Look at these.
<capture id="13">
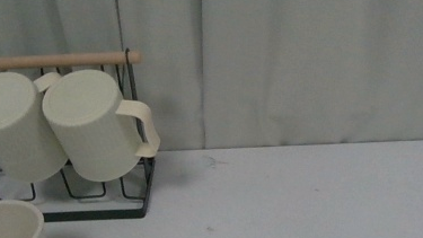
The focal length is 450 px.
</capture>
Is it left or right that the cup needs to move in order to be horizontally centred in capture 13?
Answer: right
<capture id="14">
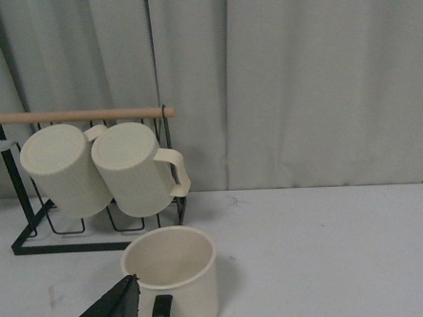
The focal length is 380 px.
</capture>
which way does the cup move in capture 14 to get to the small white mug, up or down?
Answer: up
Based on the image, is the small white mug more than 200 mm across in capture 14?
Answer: no
